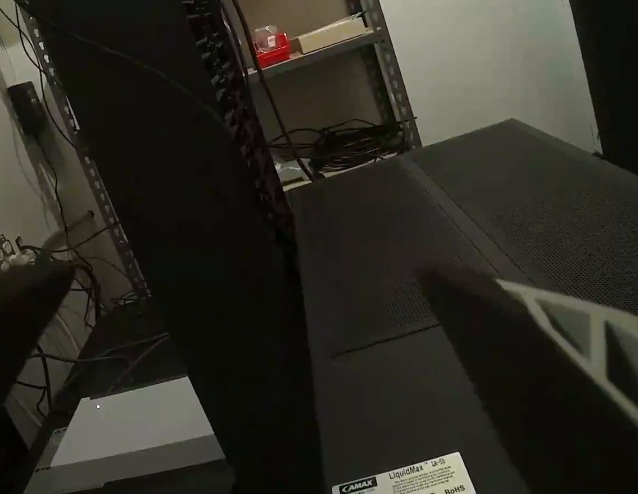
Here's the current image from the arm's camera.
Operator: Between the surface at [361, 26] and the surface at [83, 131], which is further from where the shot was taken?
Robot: Looks like the surface at [361, 26].
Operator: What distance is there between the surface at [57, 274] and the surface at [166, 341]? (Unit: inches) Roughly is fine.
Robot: They're about 46 in apart.
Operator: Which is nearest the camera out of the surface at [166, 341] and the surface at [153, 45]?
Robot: It's the surface at [153, 45].
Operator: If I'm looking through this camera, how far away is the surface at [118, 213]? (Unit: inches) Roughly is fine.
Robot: The camera is 21 in from the surface at [118, 213].
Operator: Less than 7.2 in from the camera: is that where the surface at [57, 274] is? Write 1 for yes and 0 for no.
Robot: 1
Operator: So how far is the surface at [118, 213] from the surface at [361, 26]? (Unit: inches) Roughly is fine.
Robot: The distance is about 42 in.
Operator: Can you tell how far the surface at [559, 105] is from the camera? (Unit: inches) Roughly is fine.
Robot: Depth: 73 in.
